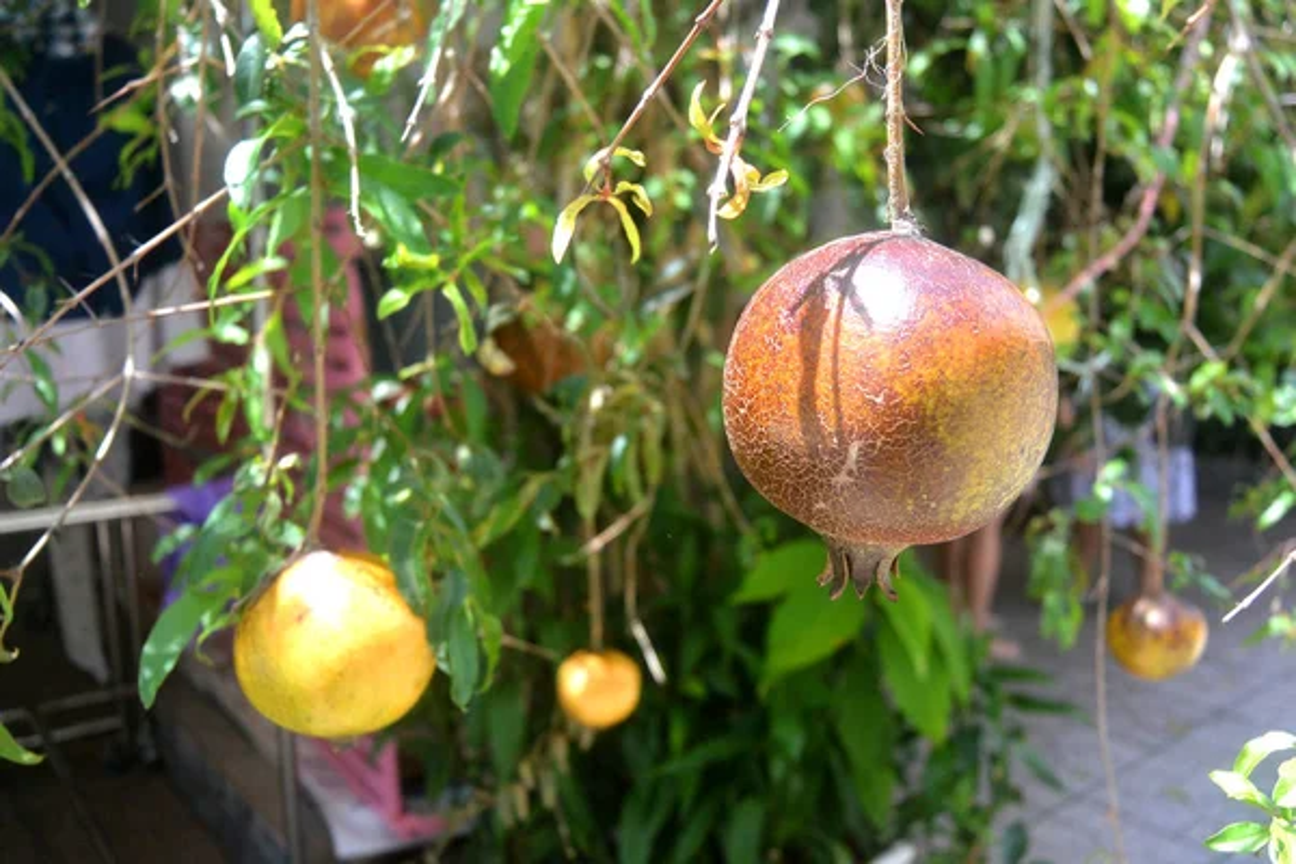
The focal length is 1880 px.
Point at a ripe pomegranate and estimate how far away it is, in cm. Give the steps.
Location: (888, 396)
Opposite edges: (824, 582), (966, 258)
Span in the image = sqrt((966 - 824)^2 + (582 - 258)^2) = 354 px
Physical span: about 9.8 cm
Depth = focal length * physical span / span in the image = 1880 * 9.8 / 354 = 52.0 cm
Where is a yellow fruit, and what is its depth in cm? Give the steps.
Location: (333, 649)
Opposite edges: (234, 642), (430, 653)
Span in the image = sqrt((430 - 234)^2 + (653 - 642)^2) = 196 px
Physical span: about 6.5 cm
Depth = focal length * physical span / span in the image = 1880 * 6.5 / 196 = 62.3 cm
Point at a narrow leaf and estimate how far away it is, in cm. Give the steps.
Location: (176, 636)
Opposite edges: (141, 700), (206, 592)
Span in the image = sqrt((206 - 141)^2 + (700 - 592)^2) = 126 px
Physical span: about 4.4 cm
Depth = focal length * physical span / span in the image = 1880 * 4.4 / 126 = 65.7 cm
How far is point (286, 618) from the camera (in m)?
0.621
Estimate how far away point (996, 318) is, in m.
0.520
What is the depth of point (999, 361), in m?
0.518
